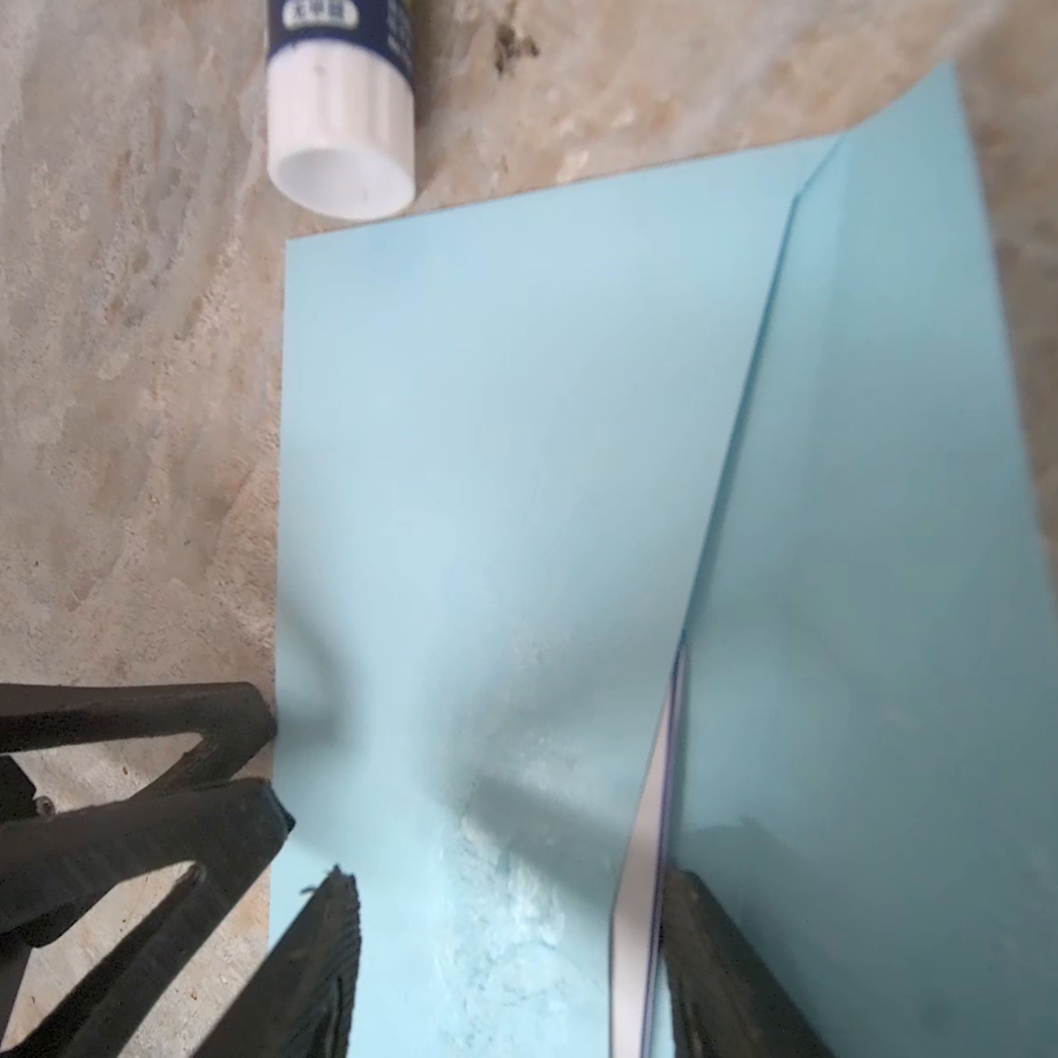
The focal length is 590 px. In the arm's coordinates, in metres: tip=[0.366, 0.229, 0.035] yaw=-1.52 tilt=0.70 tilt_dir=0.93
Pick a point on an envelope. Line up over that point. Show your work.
Envelope: at (647, 406)
Where the gripper would land: (548, 864)
Offset right in the picture: about 0.018 m
Offset up in the picture: about 0.074 m
Picture right, in the arm's axes = (cos(yaw), sin(yaw)) = (cos(-1.52), sin(-1.52)) = (0.051, -0.999)
Picture up, in the arm's axes = (-sin(yaw), cos(yaw)) = (0.999, 0.051)
Move = offset right * picture right + offset up * picture up = 0.018 * (0.051, -0.999) + 0.074 * (0.999, 0.051) = (0.075, -0.014) m
Goal = tip + move = (0.366, 0.229) + (0.075, -0.014) = (0.441, 0.215) m
Length of the move = sqrt(0.075^2 + (-0.014)^2) = 0.076 m
Lined up before moving (within 0.02 m)? 0.076 >= 0.02, so no
